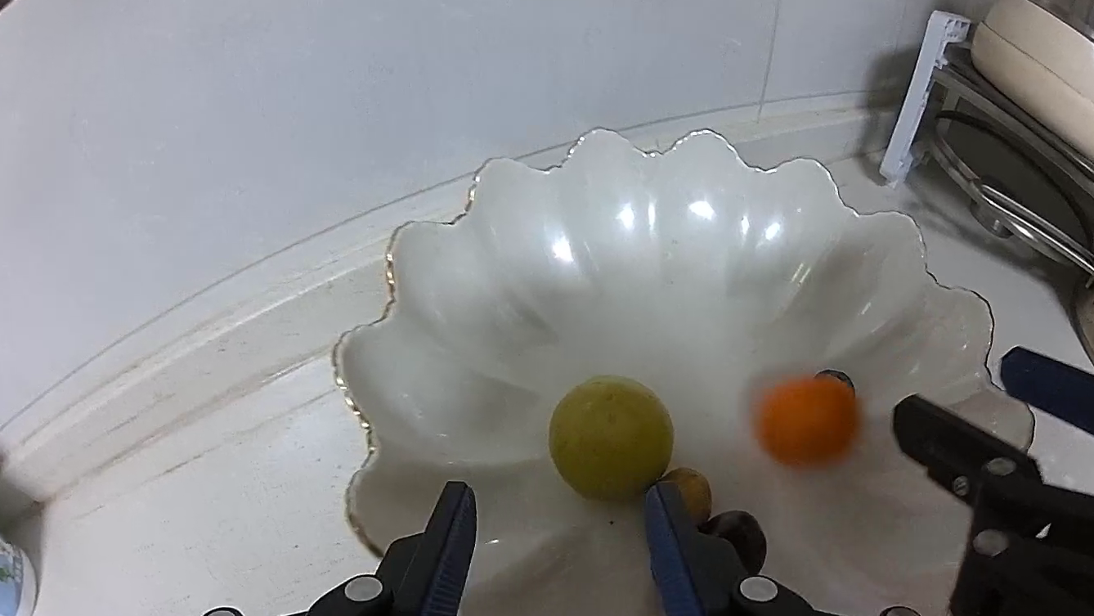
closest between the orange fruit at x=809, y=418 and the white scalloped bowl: the orange fruit
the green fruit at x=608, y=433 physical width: 4.6 centimetres
